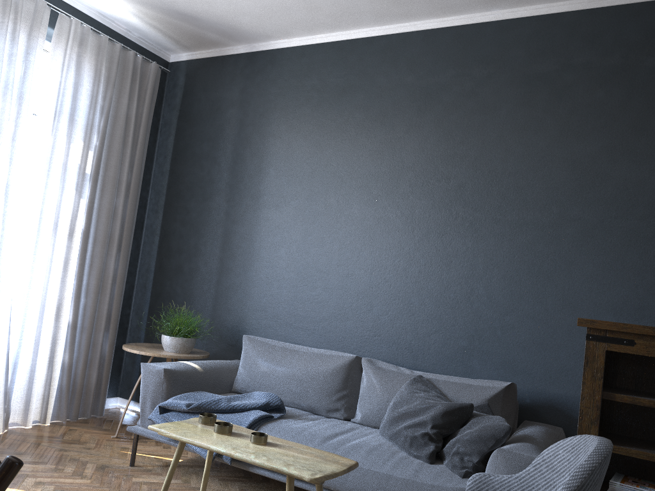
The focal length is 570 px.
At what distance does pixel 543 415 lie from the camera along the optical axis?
10.2 ft

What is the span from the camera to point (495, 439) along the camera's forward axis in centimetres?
248

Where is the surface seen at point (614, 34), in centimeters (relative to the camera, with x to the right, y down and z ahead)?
(161, -123, 317)

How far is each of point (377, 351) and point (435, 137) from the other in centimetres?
142

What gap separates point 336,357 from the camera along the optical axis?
341 centimetres

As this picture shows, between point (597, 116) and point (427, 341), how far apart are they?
161cm

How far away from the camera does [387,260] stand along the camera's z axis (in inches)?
144

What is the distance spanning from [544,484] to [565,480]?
103 mm

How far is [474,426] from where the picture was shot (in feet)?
8.51

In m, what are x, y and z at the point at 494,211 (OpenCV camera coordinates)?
(0.99, -0.25, 3.37)

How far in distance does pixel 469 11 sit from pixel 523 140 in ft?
3.01

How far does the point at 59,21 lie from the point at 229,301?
2.23 metres

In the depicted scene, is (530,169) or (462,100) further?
(462,100)

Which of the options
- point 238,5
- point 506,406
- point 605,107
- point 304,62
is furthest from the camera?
point 304,62

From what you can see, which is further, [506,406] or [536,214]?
[536,214]

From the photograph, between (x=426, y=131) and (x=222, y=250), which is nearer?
(x=426, y=131)

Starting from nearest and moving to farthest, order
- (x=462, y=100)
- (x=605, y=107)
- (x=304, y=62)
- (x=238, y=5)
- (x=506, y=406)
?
(x=506, y=406)
(x=605, y=107)
(x=462, y=100)
(x=238, y=5)
(x=304, y=62)

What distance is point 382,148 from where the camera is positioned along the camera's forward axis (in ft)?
12.4

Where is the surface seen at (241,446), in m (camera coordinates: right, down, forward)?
(-0.31, 0.69, 2.03)

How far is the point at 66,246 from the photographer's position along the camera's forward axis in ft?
13.0

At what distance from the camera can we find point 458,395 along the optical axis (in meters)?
2.97

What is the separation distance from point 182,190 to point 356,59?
68.9 inches

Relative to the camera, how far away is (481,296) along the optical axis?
335cm
